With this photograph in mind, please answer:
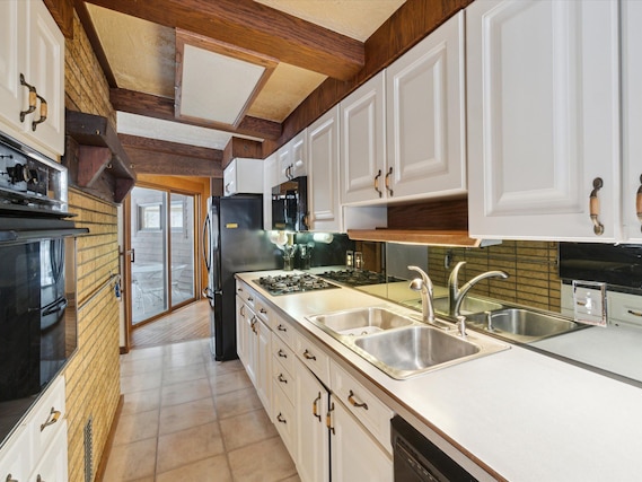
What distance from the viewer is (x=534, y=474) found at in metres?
0.64

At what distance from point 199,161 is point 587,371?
4.19 metres

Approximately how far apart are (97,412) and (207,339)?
7.64ft

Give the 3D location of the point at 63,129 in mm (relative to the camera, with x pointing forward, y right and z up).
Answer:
(1252, -960, 418)

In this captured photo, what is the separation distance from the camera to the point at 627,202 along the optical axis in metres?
0.73

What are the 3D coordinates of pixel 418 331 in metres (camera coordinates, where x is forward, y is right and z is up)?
(1.54, 0.47, -0.43)

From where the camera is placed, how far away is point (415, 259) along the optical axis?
1.97m

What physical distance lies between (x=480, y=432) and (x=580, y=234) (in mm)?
566

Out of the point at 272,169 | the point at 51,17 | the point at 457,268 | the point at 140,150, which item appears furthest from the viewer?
the point at 140,150

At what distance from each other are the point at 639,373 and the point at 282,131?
2.74m

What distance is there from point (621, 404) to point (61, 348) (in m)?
1.74

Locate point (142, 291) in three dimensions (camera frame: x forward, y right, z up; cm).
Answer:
(516, -276, -79)

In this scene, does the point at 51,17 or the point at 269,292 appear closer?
the point at 51,17

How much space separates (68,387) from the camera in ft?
4.47

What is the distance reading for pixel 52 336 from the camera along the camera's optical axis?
42.0 inches

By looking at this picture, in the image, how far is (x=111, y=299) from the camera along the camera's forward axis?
7.87 ft

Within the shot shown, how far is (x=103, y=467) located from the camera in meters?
1.94

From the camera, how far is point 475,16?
108 cm

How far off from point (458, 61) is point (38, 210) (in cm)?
140

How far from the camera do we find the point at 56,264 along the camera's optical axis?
1124 mm

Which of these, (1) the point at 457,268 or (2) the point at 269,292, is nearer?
(1) the point at 457,268

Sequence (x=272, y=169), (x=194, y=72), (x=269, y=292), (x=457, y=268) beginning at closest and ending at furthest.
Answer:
(x=457, y=268) → (x=194, y=72) → (x=269, y=292) → (x=272, y=169)

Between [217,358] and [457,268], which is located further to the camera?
[217,358]
